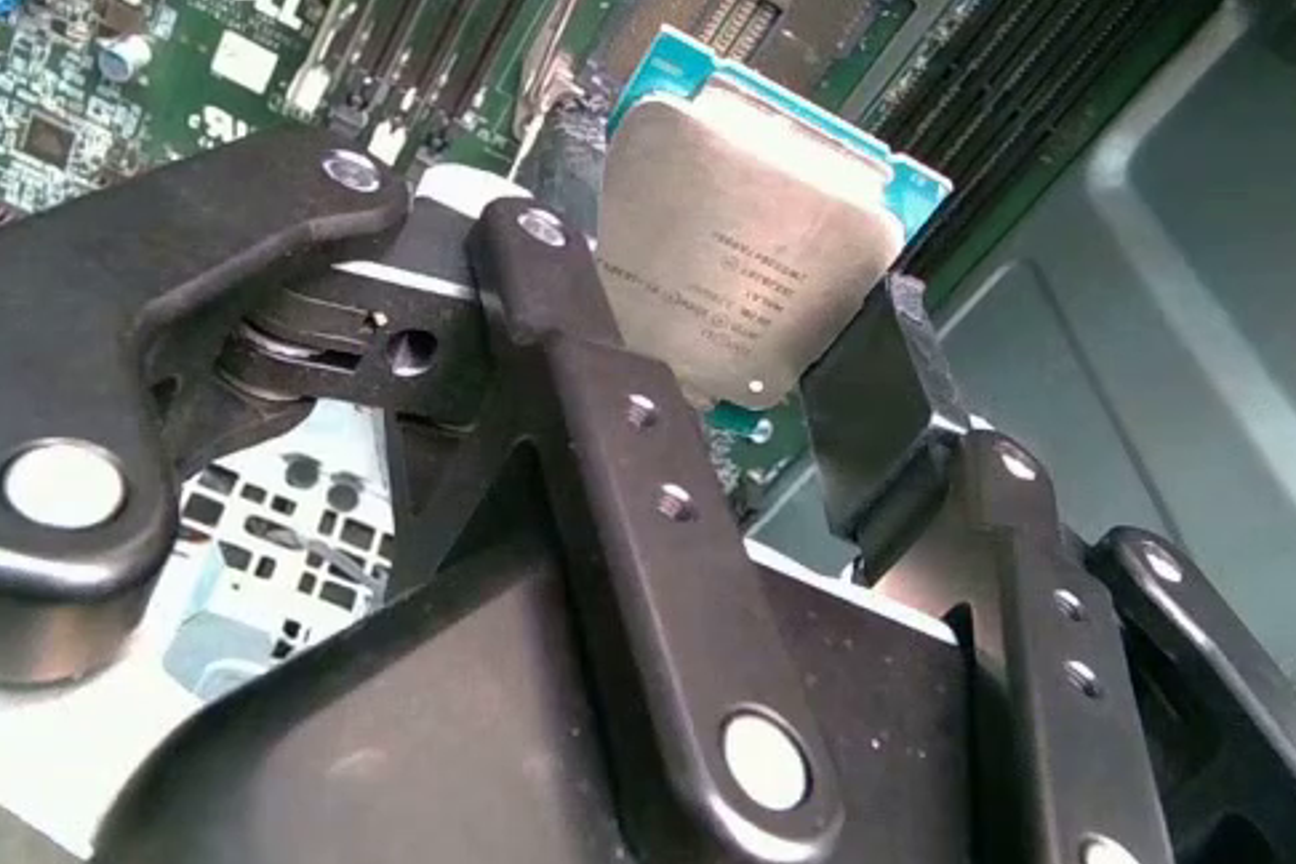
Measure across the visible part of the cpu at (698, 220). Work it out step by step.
Actual size ≈ 4.1 cm
Endpoints: (604, 168), (859, 308)
Size in the image = √((859 − 604)² + (308 − 168)²) = 291 px
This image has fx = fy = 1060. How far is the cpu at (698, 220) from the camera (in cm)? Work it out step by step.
Depth = focal length × actual size ÷ size in the image = 1060 × 4.1 ÷ 291 = 14.9 cm
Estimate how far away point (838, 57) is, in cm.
24.5
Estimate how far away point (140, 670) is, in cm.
6.3
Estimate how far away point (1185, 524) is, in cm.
18.7
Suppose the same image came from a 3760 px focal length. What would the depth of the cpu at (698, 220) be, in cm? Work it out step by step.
Depth = focal length × actual size ÷ size in the image = 3760 × 4.1 ÷ 291 = 53.0 cm
